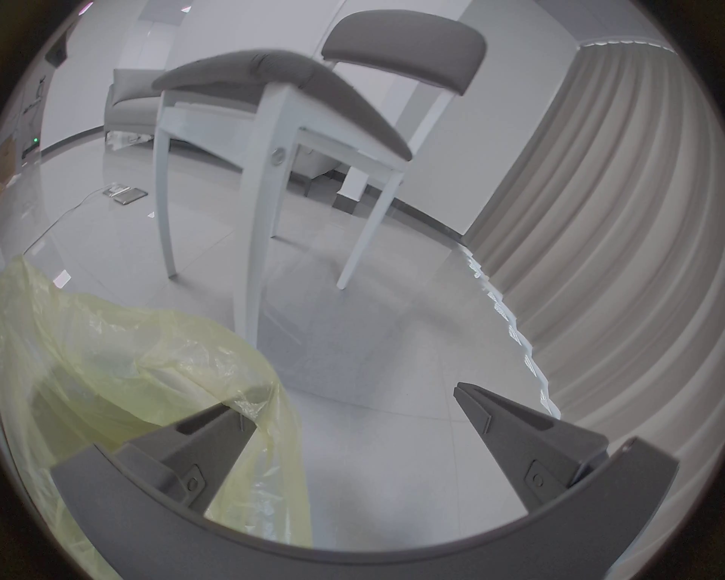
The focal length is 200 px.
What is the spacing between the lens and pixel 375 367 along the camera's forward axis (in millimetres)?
470

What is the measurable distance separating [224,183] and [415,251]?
46.07 inches

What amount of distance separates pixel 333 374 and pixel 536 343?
1171 millimetres

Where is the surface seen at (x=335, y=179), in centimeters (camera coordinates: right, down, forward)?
(-26.8, -106.3, 173.6)

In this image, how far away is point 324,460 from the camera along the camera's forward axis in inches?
10.82

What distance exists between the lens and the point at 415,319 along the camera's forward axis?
0.684 m

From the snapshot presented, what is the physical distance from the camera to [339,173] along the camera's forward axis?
1.726 meters

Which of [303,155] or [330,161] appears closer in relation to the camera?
[303,155]

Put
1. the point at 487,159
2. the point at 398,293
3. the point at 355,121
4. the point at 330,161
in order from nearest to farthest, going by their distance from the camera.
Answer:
the point at 355,121 < the point at 398,293 < the point at 330,161 < the point at 487,159

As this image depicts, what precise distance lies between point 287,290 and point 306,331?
141mm

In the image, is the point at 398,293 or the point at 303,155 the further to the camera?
the point at 303,155

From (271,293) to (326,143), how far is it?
0.413 metres

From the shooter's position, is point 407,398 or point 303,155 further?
point 303,155

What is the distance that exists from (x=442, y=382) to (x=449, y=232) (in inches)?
70.44

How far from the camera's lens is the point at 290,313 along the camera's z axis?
481mm

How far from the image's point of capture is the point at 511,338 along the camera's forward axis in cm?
94.3

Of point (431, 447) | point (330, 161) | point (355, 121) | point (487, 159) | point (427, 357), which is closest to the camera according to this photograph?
point (355, 121)

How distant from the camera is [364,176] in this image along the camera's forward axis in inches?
41.40

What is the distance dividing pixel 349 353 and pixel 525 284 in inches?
49.35

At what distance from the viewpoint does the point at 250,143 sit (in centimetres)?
11.7

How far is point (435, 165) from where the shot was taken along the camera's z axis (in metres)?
1.544

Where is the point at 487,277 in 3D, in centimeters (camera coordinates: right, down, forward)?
(102.5, -10.6, 144.7)

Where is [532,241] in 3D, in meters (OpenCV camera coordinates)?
(1.170, -0.339, 1.071)
